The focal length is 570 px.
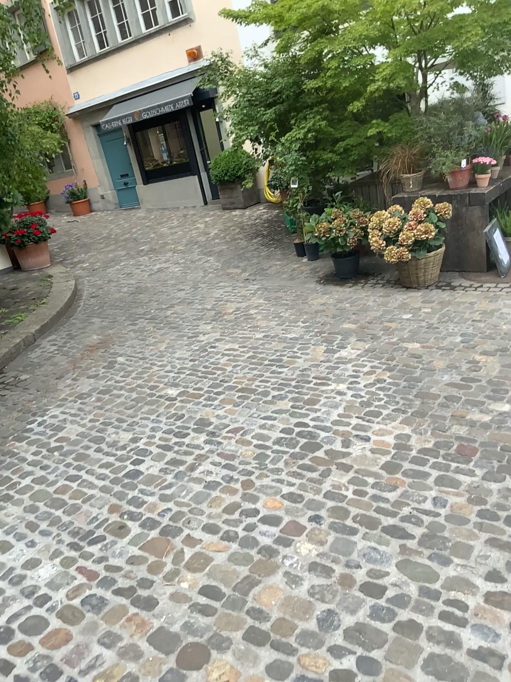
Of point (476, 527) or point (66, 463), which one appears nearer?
point (476, 527)

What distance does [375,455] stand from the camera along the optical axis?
271cm

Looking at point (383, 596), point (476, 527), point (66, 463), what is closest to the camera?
point (383, 596)

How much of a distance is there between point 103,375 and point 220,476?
189 centimetres

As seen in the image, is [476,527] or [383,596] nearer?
[383,596]

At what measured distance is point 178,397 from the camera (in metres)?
3.73

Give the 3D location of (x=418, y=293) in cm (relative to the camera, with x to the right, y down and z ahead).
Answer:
(141, -35, 489)

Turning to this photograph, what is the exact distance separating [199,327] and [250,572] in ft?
9.99

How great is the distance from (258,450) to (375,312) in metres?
2.08

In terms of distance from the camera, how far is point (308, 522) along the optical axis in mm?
2344

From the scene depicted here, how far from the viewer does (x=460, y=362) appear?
3.47 meters

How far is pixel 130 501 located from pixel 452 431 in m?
1.60

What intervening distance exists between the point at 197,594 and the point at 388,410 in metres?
1.49

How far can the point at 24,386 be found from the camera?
4.45 m

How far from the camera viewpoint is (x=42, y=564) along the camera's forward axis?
2.39 m

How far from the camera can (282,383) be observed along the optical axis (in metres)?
3.63

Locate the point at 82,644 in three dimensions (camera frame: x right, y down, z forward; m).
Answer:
(-0.59, 1.07, 1.94)

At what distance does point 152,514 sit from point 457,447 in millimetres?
1453

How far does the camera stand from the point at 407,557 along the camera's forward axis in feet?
6.80

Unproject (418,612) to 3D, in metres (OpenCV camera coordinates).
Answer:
(0.53, 0.90, 1.83)

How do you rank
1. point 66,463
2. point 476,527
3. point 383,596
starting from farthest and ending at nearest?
1. point 66,463
2. point 476,527
3. point 383,596

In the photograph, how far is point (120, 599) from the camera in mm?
2119
